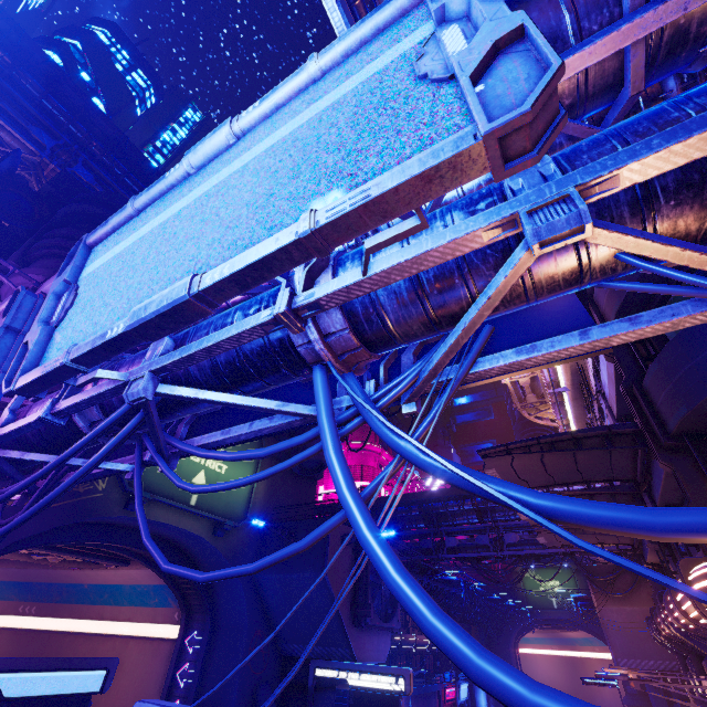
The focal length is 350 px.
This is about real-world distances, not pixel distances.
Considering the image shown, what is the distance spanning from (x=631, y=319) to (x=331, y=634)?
70.6ft

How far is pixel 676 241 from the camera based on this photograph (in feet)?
8.96

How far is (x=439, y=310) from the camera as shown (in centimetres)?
377

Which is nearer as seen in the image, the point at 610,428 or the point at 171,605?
the point at 610,428

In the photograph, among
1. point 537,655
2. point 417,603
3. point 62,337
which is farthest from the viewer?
point 537,655

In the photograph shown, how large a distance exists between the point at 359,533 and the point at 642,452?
9.91 metres

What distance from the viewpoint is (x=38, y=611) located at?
2500cm

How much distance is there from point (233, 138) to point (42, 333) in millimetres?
4032

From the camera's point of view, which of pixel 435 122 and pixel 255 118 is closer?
pixel 435 122

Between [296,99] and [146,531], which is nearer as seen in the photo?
[296,99]

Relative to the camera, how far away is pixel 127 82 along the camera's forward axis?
74.9 meters

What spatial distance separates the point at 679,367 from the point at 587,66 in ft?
19.6

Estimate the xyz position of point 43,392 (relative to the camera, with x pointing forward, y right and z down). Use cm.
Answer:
(510, -447, 57)

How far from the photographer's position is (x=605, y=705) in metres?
58.6

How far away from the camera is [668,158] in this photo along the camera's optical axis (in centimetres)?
239

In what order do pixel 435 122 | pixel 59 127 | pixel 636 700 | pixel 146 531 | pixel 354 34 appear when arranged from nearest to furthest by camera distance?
pixel 435 122 < pixel 354 34 < pixel 146 531 < pixel 59 127 < pixel 636 700

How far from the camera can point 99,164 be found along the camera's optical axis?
1452 inches

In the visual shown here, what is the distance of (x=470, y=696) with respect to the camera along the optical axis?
4588 centimetres

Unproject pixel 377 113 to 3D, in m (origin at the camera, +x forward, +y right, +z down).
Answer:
(3.23, 0.22, -2.19)

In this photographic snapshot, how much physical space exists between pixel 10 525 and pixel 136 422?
103 inches

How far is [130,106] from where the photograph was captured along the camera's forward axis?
73500 mm

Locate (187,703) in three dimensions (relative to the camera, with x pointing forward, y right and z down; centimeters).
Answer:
(1797, -845, 1777)

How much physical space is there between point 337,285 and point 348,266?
723 mm
